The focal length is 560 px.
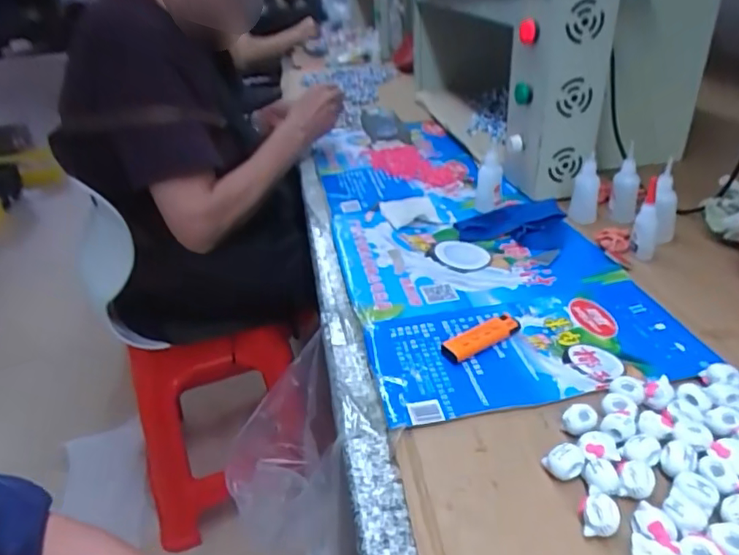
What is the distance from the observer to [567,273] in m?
0.604

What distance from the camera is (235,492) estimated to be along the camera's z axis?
611 millimetres

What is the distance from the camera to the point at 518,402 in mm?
452

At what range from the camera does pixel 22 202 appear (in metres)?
2.445

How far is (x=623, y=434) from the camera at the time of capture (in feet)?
1.315

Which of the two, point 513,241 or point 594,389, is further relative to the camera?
point 513,241

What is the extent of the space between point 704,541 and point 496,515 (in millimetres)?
121

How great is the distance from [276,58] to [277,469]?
4.707ft

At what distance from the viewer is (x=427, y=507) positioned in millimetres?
379

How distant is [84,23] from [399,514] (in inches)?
32.39

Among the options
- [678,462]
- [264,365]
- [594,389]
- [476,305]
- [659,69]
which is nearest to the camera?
[678,462]

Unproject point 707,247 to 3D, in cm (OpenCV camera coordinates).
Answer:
(38.7, -3.5, 63.8)

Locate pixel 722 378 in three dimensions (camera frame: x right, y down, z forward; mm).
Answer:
(279, 80, 440)

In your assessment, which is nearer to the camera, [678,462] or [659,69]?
[678,462]

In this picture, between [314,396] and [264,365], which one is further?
[264,365]

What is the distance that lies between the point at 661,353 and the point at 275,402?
1.288 ft

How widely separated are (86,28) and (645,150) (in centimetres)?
84.4

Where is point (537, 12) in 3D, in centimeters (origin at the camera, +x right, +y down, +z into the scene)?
(21.1, -33.2, 69.8)

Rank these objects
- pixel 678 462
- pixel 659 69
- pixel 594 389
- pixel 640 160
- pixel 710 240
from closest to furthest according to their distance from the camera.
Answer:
pixel 678 462 → pixel 594 389 → pixel 710 240 → pixel 659 69 → pixel 640 160

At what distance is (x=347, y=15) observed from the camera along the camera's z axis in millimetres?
2027

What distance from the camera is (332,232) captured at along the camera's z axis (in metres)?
0.746

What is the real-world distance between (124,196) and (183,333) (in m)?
0.285

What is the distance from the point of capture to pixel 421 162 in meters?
0.896
